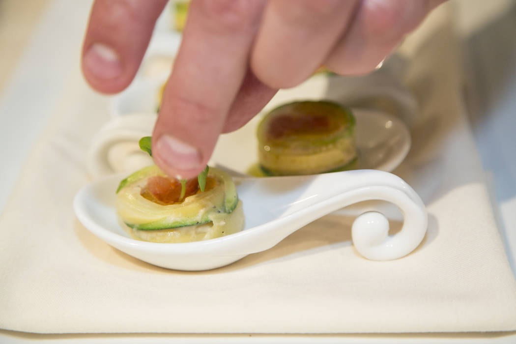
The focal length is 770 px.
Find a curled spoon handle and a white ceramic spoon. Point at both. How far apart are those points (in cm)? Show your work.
Curled spoon handle: pixel (336, 199), depth ≈ 25.8 cm
White ceramic spoon: pixel (272, 218), depth ≈ 27.2 cm
Difference in the image plane ≈ 2.2 cm
Depth difference = 27.2 − 25.8 = 1.4 cm
Straight-line distance = √(difference in the image plane² + depth difference²) = √(2.2² + 1.4²) = 2.6 cm
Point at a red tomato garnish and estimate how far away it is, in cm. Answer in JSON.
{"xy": [167, 189], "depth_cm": 27.4}
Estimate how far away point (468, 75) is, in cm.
40.2
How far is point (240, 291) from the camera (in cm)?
25.6
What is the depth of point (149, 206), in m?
0.27
